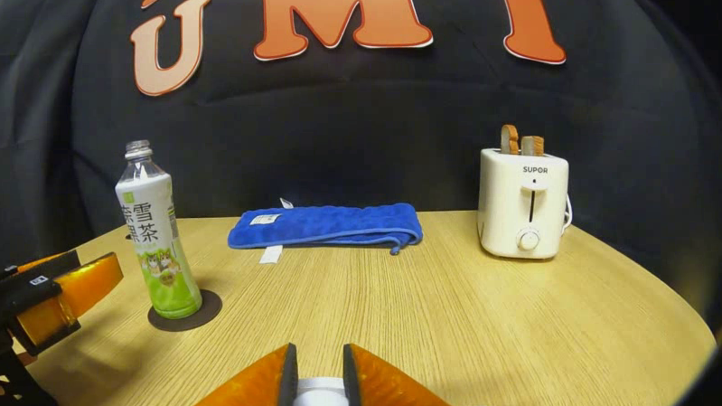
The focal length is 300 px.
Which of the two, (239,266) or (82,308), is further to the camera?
(239,266)

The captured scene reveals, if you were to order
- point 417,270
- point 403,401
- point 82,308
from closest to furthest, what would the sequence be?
point 403,401 → point 82,308 → point 417,270

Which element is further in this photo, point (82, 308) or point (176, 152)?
point (176, 152)

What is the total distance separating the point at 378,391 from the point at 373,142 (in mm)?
593

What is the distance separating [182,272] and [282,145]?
44.9 centimetres

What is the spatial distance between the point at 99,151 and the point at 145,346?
0.835 m

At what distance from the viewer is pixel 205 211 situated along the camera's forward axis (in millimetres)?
724

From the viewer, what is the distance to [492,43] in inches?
20.37

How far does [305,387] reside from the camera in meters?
0.108

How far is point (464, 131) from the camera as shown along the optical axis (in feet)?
2.004

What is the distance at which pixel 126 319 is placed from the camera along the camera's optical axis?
24.2 centimetres

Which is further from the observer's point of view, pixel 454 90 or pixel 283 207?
pixel 283 207

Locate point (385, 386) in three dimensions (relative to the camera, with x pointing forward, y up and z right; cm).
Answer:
(9.7, -8.4, 1.4)

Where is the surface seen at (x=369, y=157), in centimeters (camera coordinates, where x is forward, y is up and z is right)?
(64.9, 11.5, 2.0)

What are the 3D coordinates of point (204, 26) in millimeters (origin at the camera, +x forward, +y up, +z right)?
(521, 520, -360)

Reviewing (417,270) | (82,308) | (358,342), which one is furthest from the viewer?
(417,270)

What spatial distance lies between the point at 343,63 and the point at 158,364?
0.665 meters

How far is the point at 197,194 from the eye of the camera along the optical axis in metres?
0.706

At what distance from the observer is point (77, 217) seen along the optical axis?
0.570 meters

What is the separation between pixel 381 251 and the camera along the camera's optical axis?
0.485m

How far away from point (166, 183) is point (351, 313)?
0.830 feet

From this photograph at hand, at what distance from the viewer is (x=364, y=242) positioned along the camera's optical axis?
0.500 m

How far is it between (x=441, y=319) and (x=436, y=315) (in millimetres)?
11
